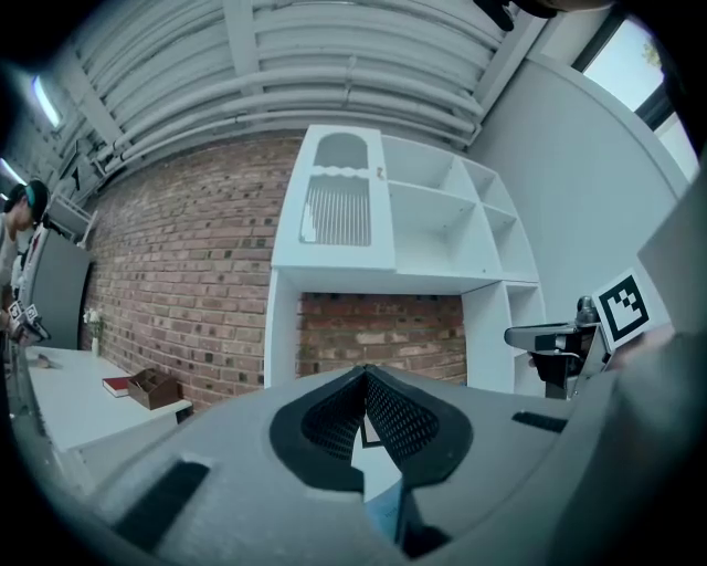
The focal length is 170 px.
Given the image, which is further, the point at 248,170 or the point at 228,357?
the point at 248,170

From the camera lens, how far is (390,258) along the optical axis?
0.394 meters

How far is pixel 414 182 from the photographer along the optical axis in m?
0.793

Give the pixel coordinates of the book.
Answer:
(381, 514)

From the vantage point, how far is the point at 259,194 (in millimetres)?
758

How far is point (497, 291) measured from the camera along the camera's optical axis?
18.68 inches

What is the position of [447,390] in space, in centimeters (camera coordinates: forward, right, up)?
(7.2, 4.7, -5.6)

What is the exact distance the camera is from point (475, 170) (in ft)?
2.190

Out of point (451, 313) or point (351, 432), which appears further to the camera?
point (451, 313)

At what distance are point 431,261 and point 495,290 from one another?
29.4 cm

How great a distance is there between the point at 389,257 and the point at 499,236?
73.0cm

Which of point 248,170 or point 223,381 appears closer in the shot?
point 223,381

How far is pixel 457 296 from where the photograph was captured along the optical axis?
748mm

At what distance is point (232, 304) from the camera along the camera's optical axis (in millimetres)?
603

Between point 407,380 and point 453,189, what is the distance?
878 mm

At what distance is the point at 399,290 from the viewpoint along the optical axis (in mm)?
590

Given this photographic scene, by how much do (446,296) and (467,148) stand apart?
156.1 centimetres

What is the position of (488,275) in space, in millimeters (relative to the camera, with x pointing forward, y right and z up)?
(454, 419, 21)
